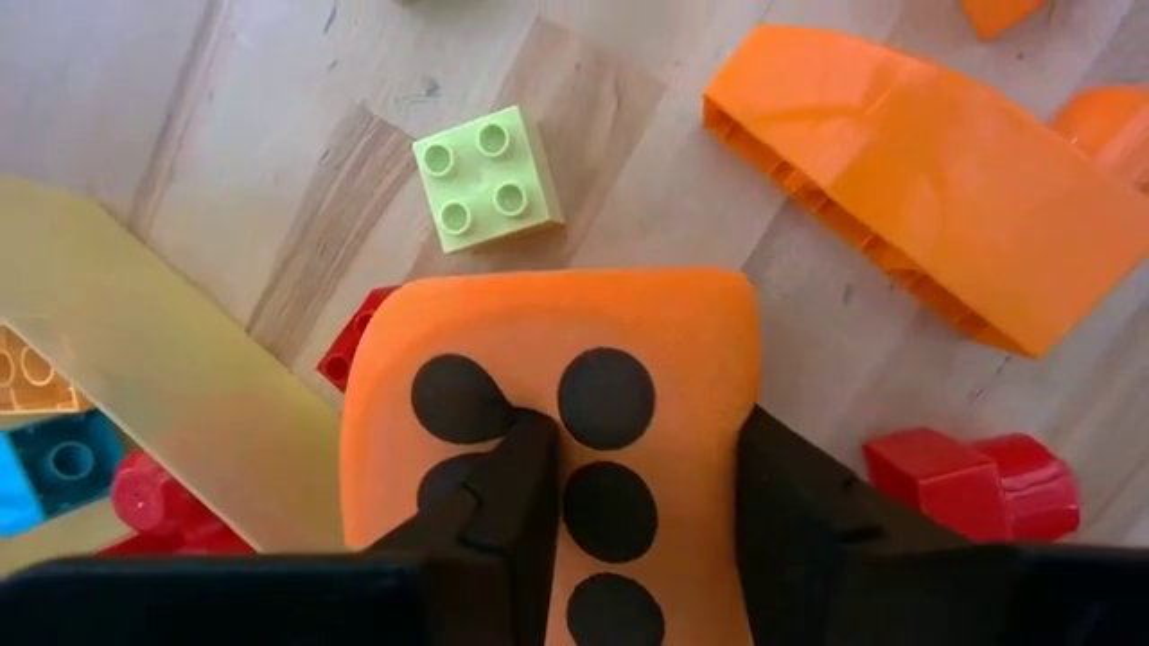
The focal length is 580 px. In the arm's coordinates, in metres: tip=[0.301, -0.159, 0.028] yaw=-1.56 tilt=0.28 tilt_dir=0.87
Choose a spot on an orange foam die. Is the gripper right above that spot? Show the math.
Orange foam die: pixel (548, 386)
Where the gripper would land: (633, 430)
Error right in the picture ≈ -0.012 m
Error up in the picture ≈ 0.012 m
Picture right, in the arm's axes = (cos(yaw), sin(yaw)) = (cos(-1.56), sin(-1.56)) = (0.011, -1.000)
Picture up, in the arm's axes = (-sin(yaw), cos(yaw)) = (1.000, 0.011)
Move = error right * picture right + error up * picture up = -0.012 * (0.011, -1.000) + 0.012 * (1.000, 0.011) = (0.012, 0.012) m
Goal = tip + move = (0.301, -0.159) + (0.012, 0.012) = (0.313, -0.147) m
Distance to move = sqrt(0.012^2 + 0.012^2) = 0.017 m
Lined up (within 0.02 m)? 0.017 < 0.02, so yes
